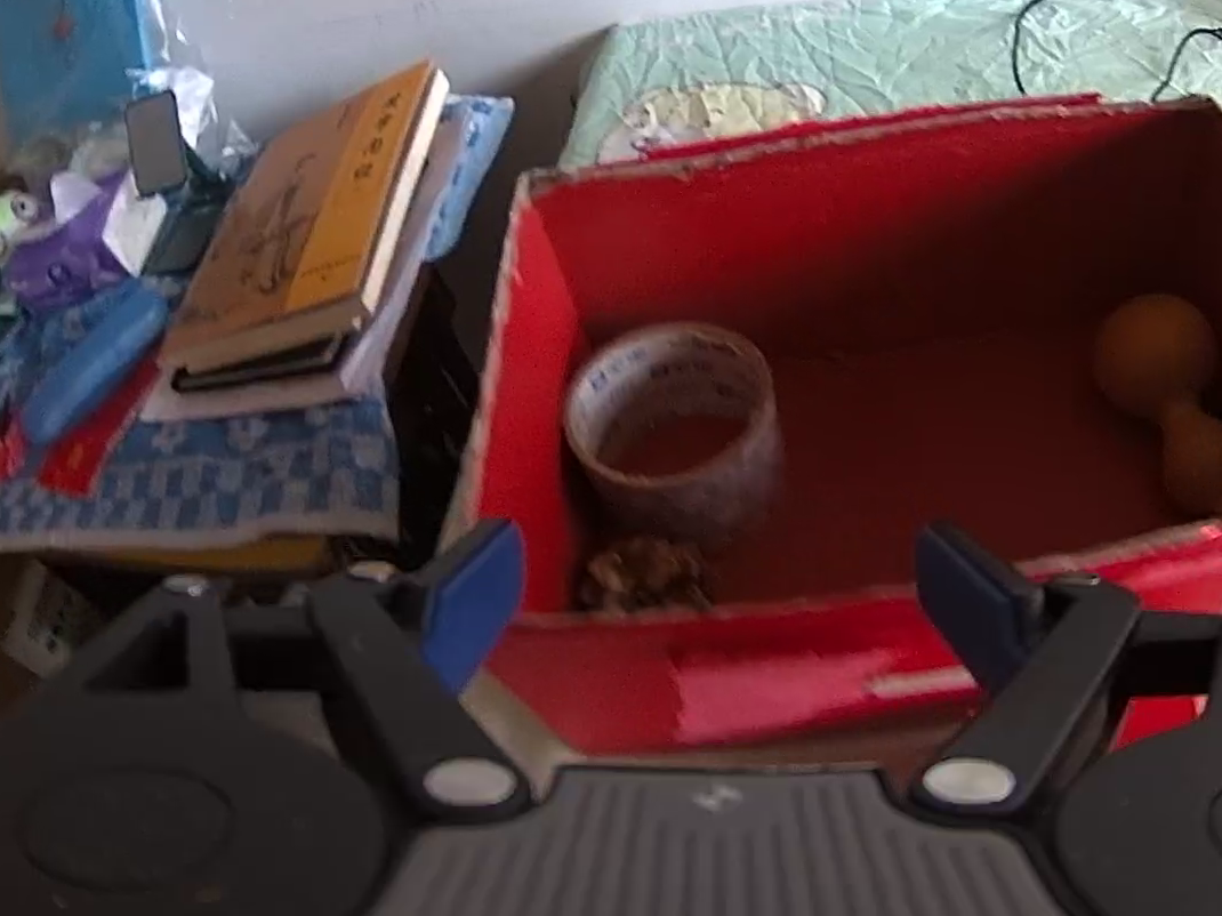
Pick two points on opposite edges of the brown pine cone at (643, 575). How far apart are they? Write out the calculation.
Physical size ≈ 4.6 cm
Edge pixels: (583, 578), (706, 572)
Size in pixels = √((706 - 583)² + (578 - 572)²) = 123 px
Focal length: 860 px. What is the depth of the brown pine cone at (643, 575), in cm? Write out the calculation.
Distance from the camera = focal length · physical size / size in pixels = 860 · 4.6 / 123 = 32.2 cm
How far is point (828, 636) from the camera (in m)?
0.216
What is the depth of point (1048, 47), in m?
0.570
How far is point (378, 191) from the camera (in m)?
0.494
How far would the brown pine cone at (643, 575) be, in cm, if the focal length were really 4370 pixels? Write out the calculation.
Distance from the camera = focal length · physical size / size in pixels = 4370 · 4.6 / 123 = 163.4 cm
